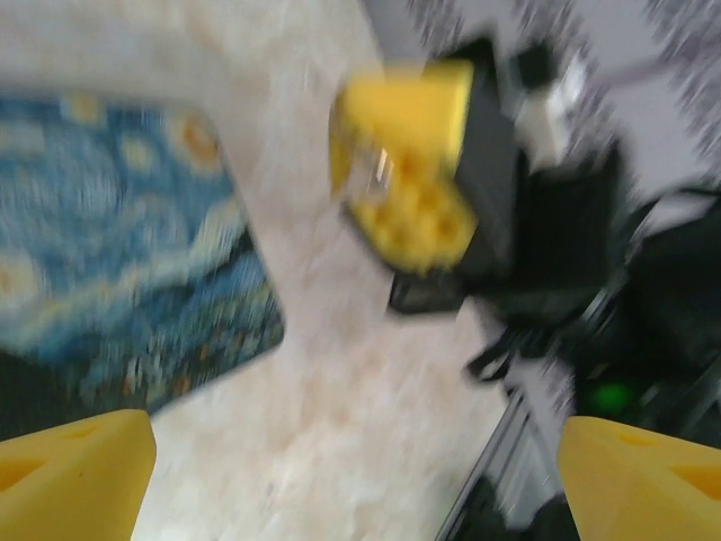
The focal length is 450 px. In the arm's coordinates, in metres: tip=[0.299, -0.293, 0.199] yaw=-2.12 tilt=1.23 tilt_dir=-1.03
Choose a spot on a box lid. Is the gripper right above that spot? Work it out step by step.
Box lid: pixel (114, 271)
Going straight down, the gripper lands at: (23, 483)
Offset right in the picture ≈ -0.019 m (as if seen from straight overhead; perspective puts the point's pixel right of the landing spot)
Offset up in the picture ≈ 0.068 m
Picture right, in the arm's axes = (cos(yaw), sin(yaw)) = (cos(-2.12), sin(-2.12)) = (-0.522, -0.853)
Picture up, in the arm's axes = (-sin(yaw), cos(yaw)) = (0.853, -0.522)
Move = offset right × picture right + offset up × picture up = -0.019 × (-0.522, -0.853) + 0.068 × (0.853, -0.522) = (0.068, -0.019) m
New position = tip + move = (0.299, -0.293) + (0.068, -0.019) = (0.367, -0.312) m
Distance to move = √(0.068² + (-0.019)²) = 0.071 m
Lined up (within 0.02 m)? 0.071 ≥ 0.02, so no
